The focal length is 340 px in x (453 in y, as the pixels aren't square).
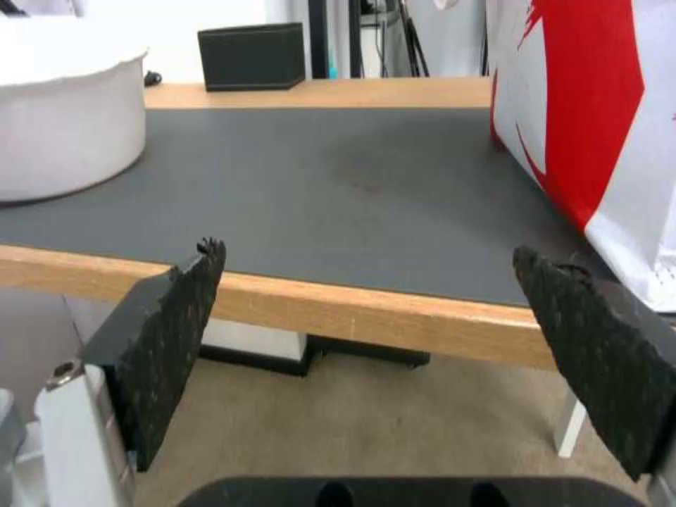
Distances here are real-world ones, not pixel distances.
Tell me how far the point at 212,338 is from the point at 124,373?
4.326ft

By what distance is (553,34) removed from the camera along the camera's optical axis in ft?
0.68

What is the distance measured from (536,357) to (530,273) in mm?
134

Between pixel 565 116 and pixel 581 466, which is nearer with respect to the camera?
pixel 565 116

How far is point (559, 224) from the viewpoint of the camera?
0.28 meters

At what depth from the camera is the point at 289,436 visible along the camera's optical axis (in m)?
1.06

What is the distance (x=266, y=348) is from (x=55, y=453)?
4.008ft

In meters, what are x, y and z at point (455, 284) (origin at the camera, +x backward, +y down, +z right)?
(-0.234, 0.015, 0.079)

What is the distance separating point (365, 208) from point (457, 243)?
8.8cm

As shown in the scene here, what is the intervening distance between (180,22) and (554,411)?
1359 mm

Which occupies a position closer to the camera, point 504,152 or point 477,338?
point 477,338

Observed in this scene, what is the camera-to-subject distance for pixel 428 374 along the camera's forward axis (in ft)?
3.90

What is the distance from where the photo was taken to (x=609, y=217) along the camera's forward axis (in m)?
0.19

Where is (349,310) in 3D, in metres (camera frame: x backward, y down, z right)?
(-0.239, 0.029, 0.008)

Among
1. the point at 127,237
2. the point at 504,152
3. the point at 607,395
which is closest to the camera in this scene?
the point at 607,395

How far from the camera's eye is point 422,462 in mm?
981

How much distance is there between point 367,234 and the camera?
285 millimetres

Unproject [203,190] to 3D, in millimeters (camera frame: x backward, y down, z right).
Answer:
(-369, -52, -145)

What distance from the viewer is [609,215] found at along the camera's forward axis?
193 mm

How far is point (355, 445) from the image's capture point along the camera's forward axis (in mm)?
1029

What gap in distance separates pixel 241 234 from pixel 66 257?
0.504 feet

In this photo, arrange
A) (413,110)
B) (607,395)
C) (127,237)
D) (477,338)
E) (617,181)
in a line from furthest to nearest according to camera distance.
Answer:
(413,110), (127,237), (477,338), (617,181), (607,395)

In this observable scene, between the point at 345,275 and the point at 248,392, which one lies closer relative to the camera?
the point at 345,275
